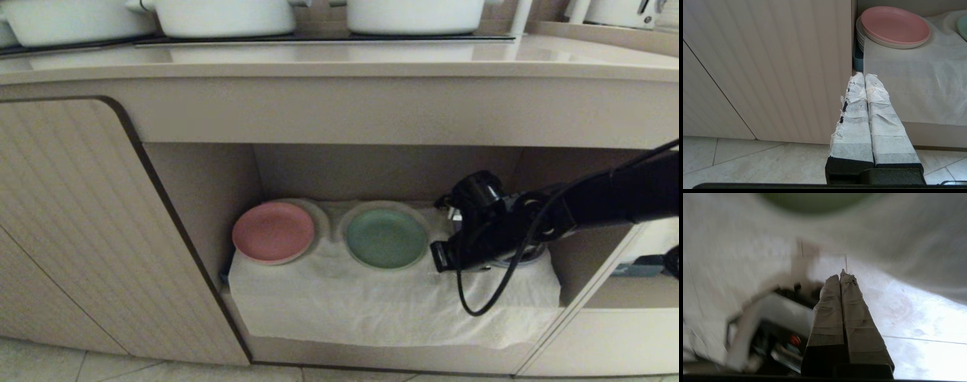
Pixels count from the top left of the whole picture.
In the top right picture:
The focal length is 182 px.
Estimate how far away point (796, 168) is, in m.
0.743
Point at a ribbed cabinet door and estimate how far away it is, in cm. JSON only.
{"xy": [762, 61], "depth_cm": 45.1}
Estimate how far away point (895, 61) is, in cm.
47.0
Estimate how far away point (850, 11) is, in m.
0.349
